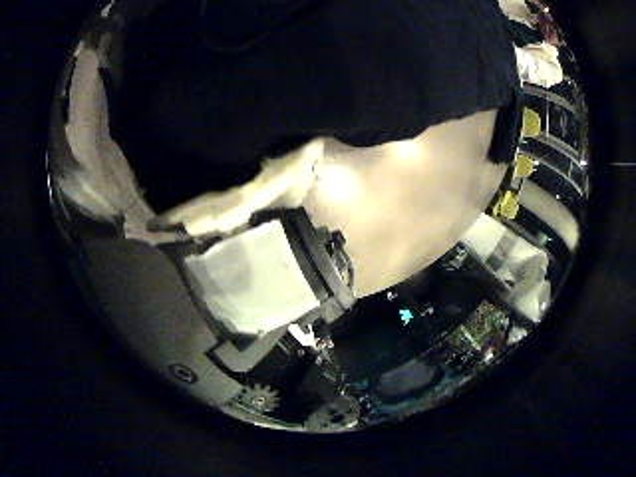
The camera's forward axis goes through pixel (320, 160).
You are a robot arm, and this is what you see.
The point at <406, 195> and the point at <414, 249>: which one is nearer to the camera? point at <406, 195>
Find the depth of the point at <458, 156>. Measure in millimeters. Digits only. 99
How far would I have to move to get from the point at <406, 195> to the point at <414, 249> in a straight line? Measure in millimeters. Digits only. 81
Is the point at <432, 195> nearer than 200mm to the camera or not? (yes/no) Yes.
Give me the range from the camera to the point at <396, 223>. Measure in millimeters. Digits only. 100
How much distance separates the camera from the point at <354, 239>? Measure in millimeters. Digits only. 94
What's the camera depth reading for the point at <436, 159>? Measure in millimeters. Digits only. 92
